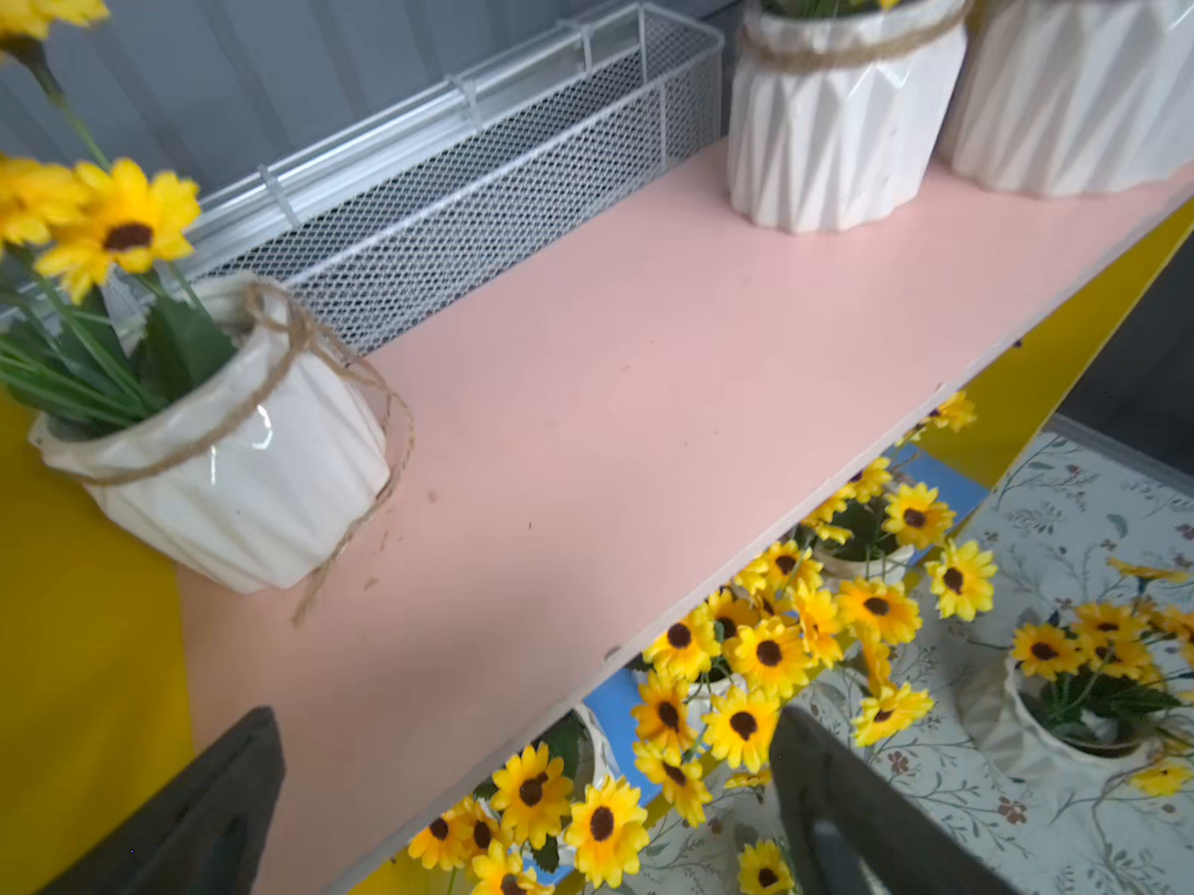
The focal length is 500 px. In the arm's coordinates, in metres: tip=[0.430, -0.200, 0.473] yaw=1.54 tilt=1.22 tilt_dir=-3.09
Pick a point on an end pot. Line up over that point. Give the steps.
End pot: at (240, 479)
Spot straight below the gripper: (609, 840)
Error right in the picture ≈ -0.090 m
Error up in the picture ≈ 0.073 m
Picture right, in the arm's axes = (cos(yaw), sin(yaw)) = (cos(1.54), sin(1.54)) = (0.031, 1.000)
Picture up, in the arm's axes = (-sin(yaw), cos(yaw)) = (-1.000, 0.031)
Move = error right × picture right + error up × picture up = -0.090 × (0.031, 1.000) + 0.073 × (-1.000, 0.031) = (-0.076, -0.088) m
New position = tip + move = (0.430, -0.200) + (-0.076, -0.088) = (0.354, -0.288) m
Length of the move = √((-0.076)² + (-0.088)²) = 0.116 m
Lined up already (within 0.02 m)? 0.116 ≥ 0.02, so no
